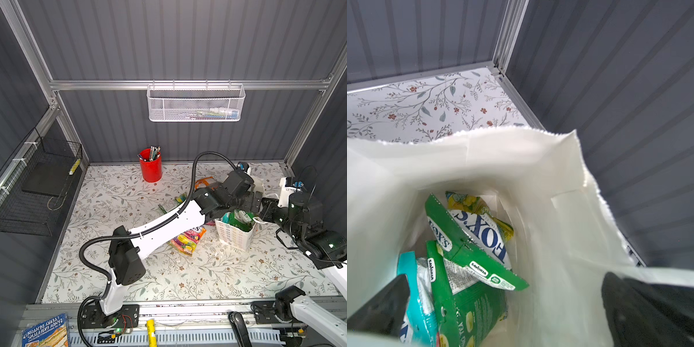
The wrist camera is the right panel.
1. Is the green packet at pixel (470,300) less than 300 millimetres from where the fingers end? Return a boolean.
true
